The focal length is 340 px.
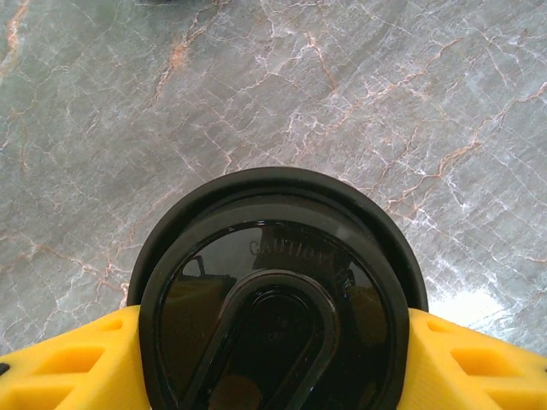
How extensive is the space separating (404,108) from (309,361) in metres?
0.17

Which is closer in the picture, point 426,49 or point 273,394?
point 273,394

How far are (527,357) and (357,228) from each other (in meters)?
0.04

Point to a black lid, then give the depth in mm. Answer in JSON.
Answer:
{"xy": [273, 283], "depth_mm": 82}

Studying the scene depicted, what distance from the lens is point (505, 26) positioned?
20.0 centimetres

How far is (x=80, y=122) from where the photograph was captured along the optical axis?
0.22 metres

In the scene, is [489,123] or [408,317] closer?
[408,317]

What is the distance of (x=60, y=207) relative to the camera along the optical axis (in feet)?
0.71

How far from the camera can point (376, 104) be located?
0.20 metres

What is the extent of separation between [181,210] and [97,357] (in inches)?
1.60

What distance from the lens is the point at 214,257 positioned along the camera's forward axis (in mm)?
83

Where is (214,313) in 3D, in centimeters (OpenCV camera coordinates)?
(-1.4, 2.7, 8.4)

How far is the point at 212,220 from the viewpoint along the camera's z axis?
3.21 inches

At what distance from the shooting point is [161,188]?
0.21 meters

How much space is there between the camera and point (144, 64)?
0.704ft

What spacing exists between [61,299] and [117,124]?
119mm

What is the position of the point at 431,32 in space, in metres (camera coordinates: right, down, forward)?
(0.099, -0.106, 0.203)
